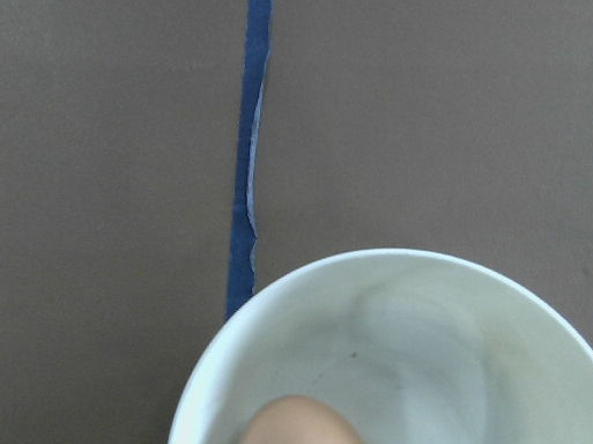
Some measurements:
Say which is nearer to the lens: the point at (262, 7) or the point at (486, 316). Answer: the point at (486, 316)
Say which is nearer to the lens: the point at (32, 76) or the point at (342, 302). Answer: the point at (342, 302)
